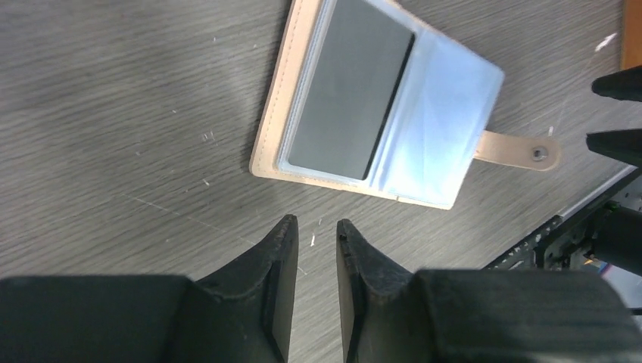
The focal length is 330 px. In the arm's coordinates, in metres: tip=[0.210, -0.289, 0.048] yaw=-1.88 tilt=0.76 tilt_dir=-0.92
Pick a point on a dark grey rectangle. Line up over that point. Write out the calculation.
Dark grey rectangle: pixel (366, 45)
Going straight down, the gripper lands at: (285, 201)
Offset right in the image ≈ 0.041 m
Offset up in the image ≈ 0.080 m
Image right, in the arm's axes = (cos(yaw), sin(yaw)) = (cos(-1.88), sin(-1.88)) = (-0.304, -0.953)
Image up, in the arm's axes = (-sin(yaw), cos(yaw)) = (0.953, -0.304)
Move = offset right * image right + offset up * image up = 0.041 * (-0.304, -0.953) + 0.080 * (0.953, -0.304) = (0.064, -0.063) m
Goal = tip + move = (0.210, -0.289) + (0.064, -0.063) = (0.274, -0.352) m
Length of the move = sqrt(0.064^2 + (-0.063)^2) = 0.090 m
Lined up before the move (within 0.02 m)? 0.090 >= 0.02, so no
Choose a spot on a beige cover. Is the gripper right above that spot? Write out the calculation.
Beige cover: pixel (502, 149)
Going straight down, the gripper lands at: (285, 201)
Offset right in the image ≈ 0.159 m
Offset up in the image ≈ 0.019 m
Image right, in the arm's axes = (cos(yaw), sin(yaw)) = (cos(-1.88), sin(-1.88)) = (-0.304, -0.953)
Image up, in the arm's axes = (-sin(yaw), cos(yaw)) = (0.953, -0.304)
Move = offset right * image right + offset up * image up = 0.159 * (-0.304, -0.953) + 0.019 * (0.953, -0.304) = (-0.030, -0.157) m
Goal = tip + move = (0.210, -0.289) + (-0.030, -0.157) = (0.180, -0.446) m
Length of the move = sqrt((-0.030)^2 + (-0.157)^2) = 0.160 m
Lined up (within 0.02 m)? 0.160 >= 0.02, so no
